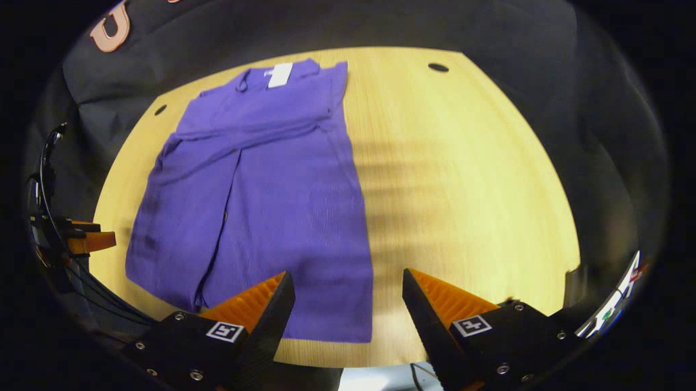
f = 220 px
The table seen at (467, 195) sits 25.6 cm from the camera.
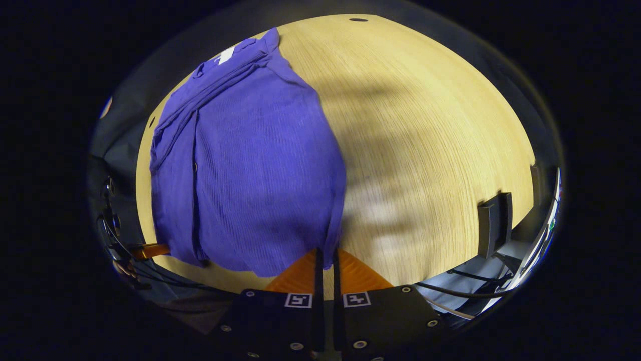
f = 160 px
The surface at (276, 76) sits 16.2 cm from the camera.
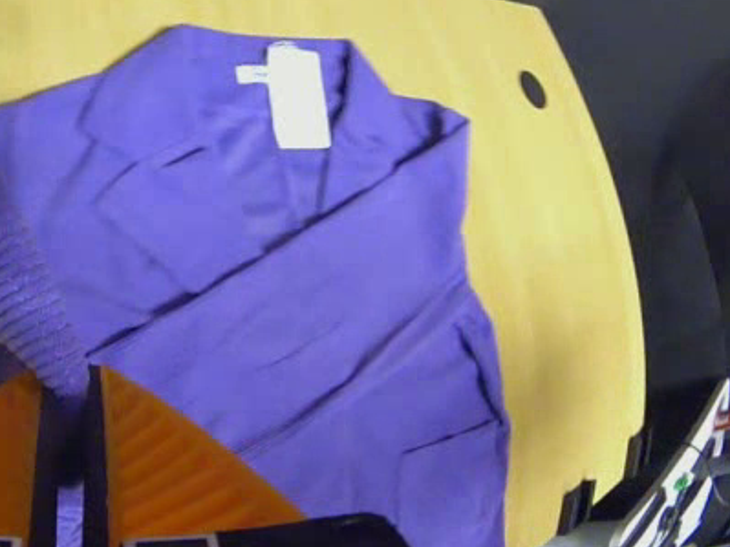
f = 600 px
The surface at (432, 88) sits 62.0 cm from the camera.
